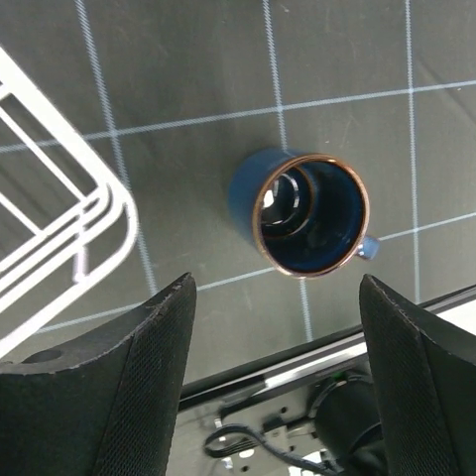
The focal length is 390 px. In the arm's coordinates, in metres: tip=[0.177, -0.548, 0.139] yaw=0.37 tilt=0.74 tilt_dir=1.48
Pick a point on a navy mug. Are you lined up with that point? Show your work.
Navy mug: at (298, 205)
Spot straight below the gripper: (209, 228)
Offset right in the picture ≈ 0.056 m
Offset up in the picture ≈ 0.016 m
Picture right, in the arm's axes = (cos(yaw), sin(yaw)) = (cos(0.37), sin(0.37)) = (0.932, 0.362)
Picture up, in the arm's axes = (-sin(yaw), cos(yaw)) = (-0.362, 0.932)
Move = offset right × picture right + offset up × picture up = 0.056 × (0.932, 0.362) + 0.016 × (-0.362, 0.932) = (0.046, 0.035) m
New position = tip + move = (0.177, -0.548) + (0.046, 0.035) = (0.223, -0.513) m
Distance to move = √(0.046² + 0.035²) = 0.058 m
Lined up (within 0.02 m)? 0.058 ≥ 0.02, so no
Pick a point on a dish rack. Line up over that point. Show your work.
Dish rack: at (43, 245)
Spot straight below the gripper: (209, 228)
Offset right in the picture ≈ -0.098 m
Offset up in the picture ≈ -0.003 m
Picture right, in the arm's axes = (cos(yaw), sin(yaw)) = (cos(0.37), sin(0.37)) = (0.932, 0.362)
Picture up, in the arm's axes = (-sin(yaw), cos(yaw)) = (-0.362, 0.932)
Move = offset right × picture right + offset up × picture up = -0.098 × (0.932, 0.362) + (-0.003) × (-0.362, 0.932) = (-0.090, -0.038) m
New position = tip + move = (0.177, -0.548) + (-0.090, -0.038) = (0.087, -0.586) m
Distance to move = √((-0.090)² + (-0.038)²) = 0.098 m
Already lined up (within 0.02 m)? 0.098 ≥ 0.02, so no
